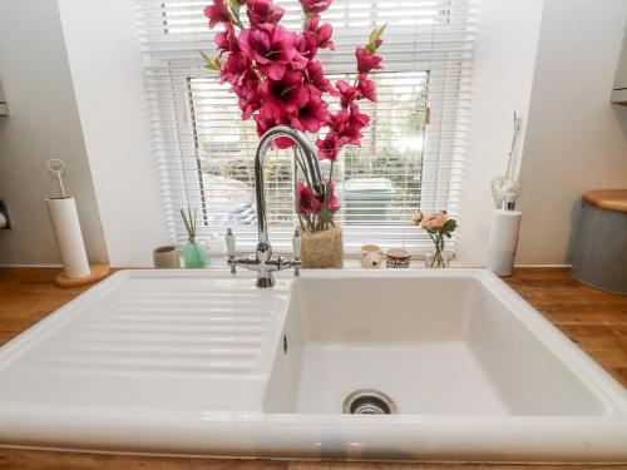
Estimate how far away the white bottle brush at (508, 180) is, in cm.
82.7
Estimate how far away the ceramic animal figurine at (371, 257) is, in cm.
96.8
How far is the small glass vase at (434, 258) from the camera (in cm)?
100.3
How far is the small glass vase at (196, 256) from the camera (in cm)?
99.3
